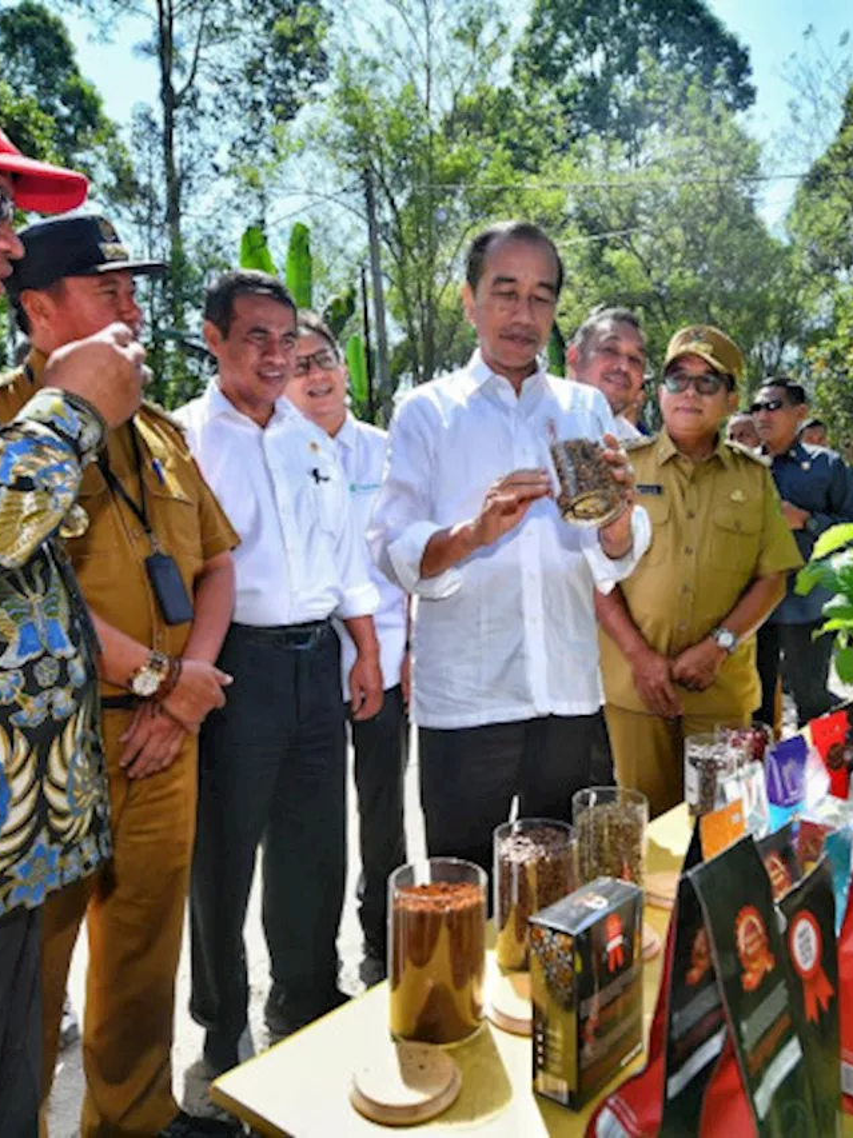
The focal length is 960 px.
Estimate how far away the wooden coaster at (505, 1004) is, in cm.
129.1
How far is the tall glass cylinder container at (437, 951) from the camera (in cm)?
119.8
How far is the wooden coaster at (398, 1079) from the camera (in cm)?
111.7
